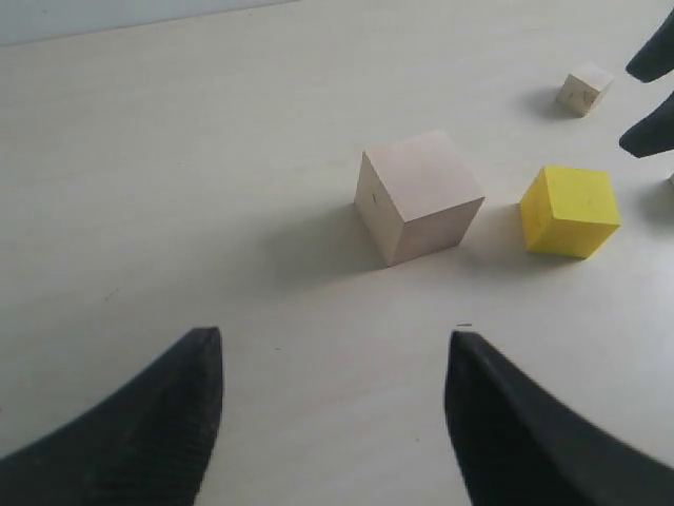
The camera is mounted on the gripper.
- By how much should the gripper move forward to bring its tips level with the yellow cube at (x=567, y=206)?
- Looks like 335 mm.
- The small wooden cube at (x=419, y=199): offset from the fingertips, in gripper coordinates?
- Go 68 mm right, 54 mm down and 307 mm forward.
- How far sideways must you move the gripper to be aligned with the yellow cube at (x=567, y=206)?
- Just about 202 mm right.
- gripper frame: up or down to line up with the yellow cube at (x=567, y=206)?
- In the gripper's own frame, pointing straight at the yellow cube at (x=567, y=206) requires the gripper to move down.
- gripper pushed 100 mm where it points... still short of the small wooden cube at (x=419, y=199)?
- Yes.
